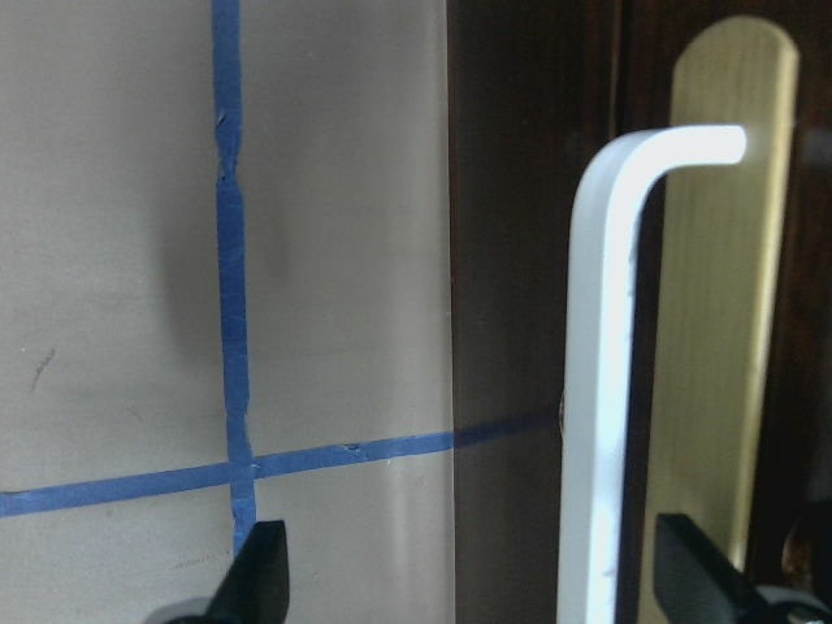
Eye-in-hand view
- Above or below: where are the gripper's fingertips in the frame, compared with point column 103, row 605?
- above
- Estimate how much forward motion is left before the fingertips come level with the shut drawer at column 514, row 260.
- around 6.1 centimetres
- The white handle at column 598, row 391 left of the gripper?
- no
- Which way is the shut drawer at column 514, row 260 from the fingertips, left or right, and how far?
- right 2.1 centimetres
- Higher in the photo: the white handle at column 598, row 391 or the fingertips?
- the white handle at column 598, row 391
